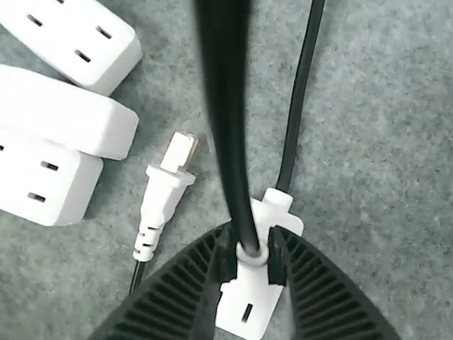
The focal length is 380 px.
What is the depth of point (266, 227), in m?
0.16
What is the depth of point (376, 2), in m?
0.17
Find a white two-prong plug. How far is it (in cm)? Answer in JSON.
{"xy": [169, 180], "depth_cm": 14.3}
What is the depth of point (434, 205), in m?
0.17
